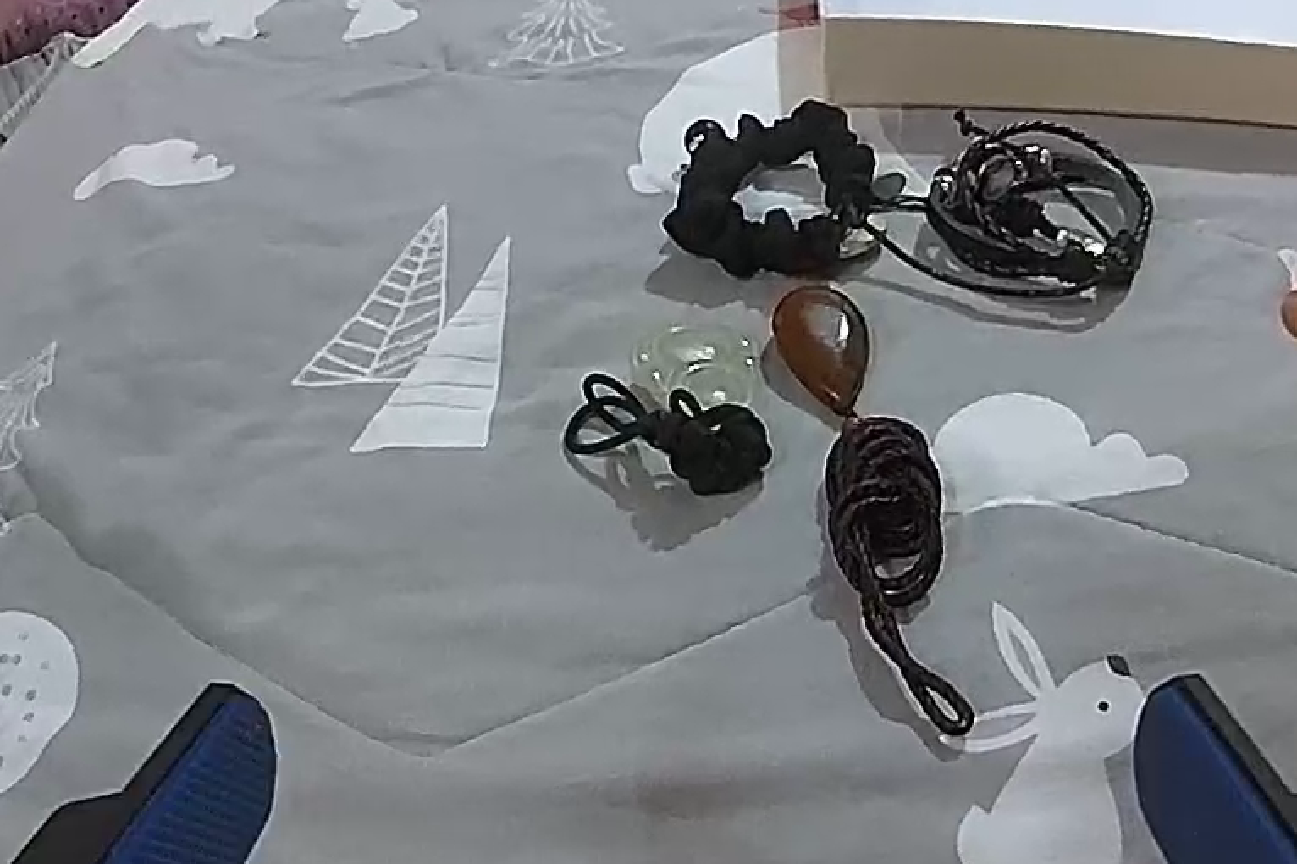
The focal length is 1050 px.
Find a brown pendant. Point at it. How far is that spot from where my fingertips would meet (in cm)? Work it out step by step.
Where the fingertips would meet: pixel (693, 675), depth ≈ 13.1 cm
Brown pendant: pixel (815, 326), depth ≈ 26.4 cm
Forward = object depth − fingertip depth = 26.4 − 13.1 = 13.3 cm
Right of the fingertips ≈ 3.1 cm
Down from the fingertips ≈ -5.4 cm
Distance = √(forward² + right² + down²) = √(13.3² + 3.1² + (-5.4)²) = 14.7 cm
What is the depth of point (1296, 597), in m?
0.203
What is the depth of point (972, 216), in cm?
28.9
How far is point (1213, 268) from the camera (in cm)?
27.9
